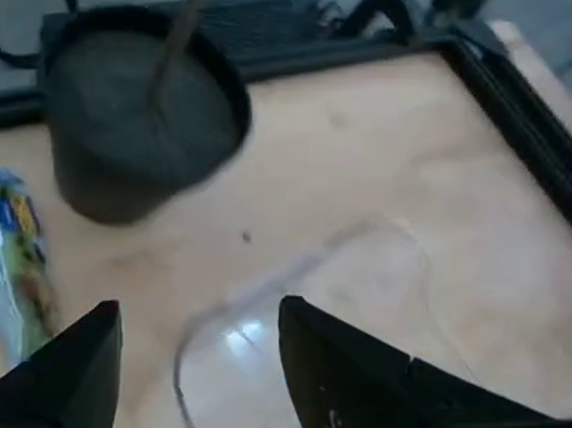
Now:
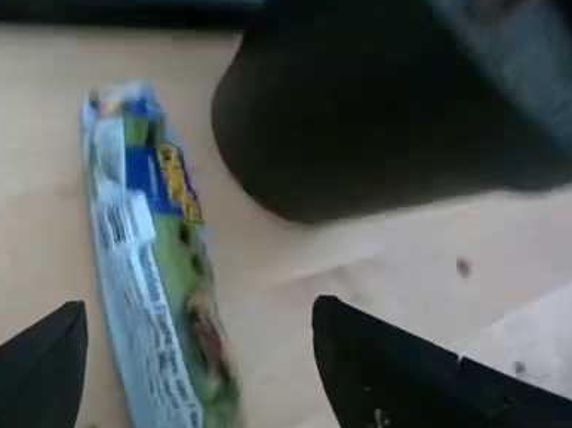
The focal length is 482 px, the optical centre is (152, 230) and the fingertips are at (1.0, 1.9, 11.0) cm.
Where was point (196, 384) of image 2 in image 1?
[21, 310]
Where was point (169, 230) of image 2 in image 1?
[11, 239]
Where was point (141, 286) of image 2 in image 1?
out of view
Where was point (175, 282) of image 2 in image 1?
[12, 264]
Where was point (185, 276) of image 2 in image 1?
[19, 261]
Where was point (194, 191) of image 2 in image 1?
[36, 217]
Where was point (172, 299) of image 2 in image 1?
[9, 273]
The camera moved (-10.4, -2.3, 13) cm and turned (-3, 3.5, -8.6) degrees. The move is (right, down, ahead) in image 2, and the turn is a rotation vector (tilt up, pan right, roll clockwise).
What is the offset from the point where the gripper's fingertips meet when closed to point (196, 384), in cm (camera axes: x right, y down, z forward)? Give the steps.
In image 1: (21, 310)
Lens distortion: small
Without the rotation = (21, 310) rotated by (3, -3.5, 8.6) degrees = (-19, 263)
Parallax in x = -19 - 196 = -215 px
Pixels from centre = -19 - 152 = -171 px
Depth = (focal length × move right - pixels from centre × move ahead) / parallax = (482 × (-10.4) - (-171) × 13) / (-215) = (-5012.8 - (-2223)) / (-215) = -2789.8 / (-215) = 13.0 cm
Right of the camera = (x - centre x) × depth / focal length = (196 - 152) × 13.0 / 482 = 1.2 cm
Down from the camera = (y - centre y) × depth / focal length = (384 - 230) × 13.0 / 482 = 4.2 cm
Offset = (right, down, depth) - fingertips = (1.2, 4.2, 13.0) - (1.0, 1.9, 11.0) = (0.2, 2.3, 2.0) cm
If I closed now, would that point be between the fingertips? no
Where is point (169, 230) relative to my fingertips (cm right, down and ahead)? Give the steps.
In image 1: (11, 239)
Lens distortion: small
Without the rotation = (11, 239) rotated by (3, -3.5, 8.6) degrees = (-20, 190)
Parallax in x = -20 - 169 = -189 px
Pixels from centre = -20 - 152 = -172 px
Depth = (focal length × move right - pixels from centre × move ahead) / parallax = (482 × (-10.4) - (-172) × 13) / (-189) = (-5012.8 - (-2236)) / (-189) = -2776.8 / (-189) = 14.7 cm
Right of the camera = (x - centre x) × depth / focal length = (169 - 152) × 14.7 / 482 = 0.5 cm
Down from the camera = (y - centre y) × depth / focal length = (230 - 230) × 14.7 / 482 = 0.0 cm
Offset = (right, down, depth) - fingertips = (0.5, 0.0, 14.7) - (1.0, 1.9, 11.0) = (-0.5, -1.9, 3.7) cm
If I closed now, would that point be between the fingertips? no
